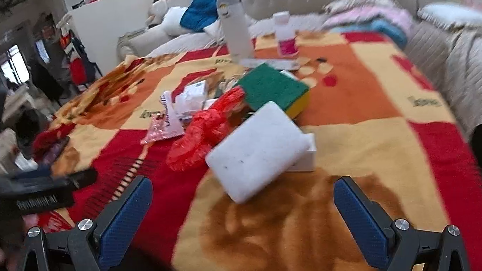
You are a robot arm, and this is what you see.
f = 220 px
(1) Can you estimate how long the white sponge at pixel (x=259, y=152) is (mm)?
Solution: 87 mm.
(2) Please work out how wide the white sponge at pixel (x=259, y=152) is. I need it in mm.
Solution: 59 mm.
(3) Can you tell how far the white sponge at pixel (x=259, y=152) is from the camera (mm)?
Solution: 191 mm.
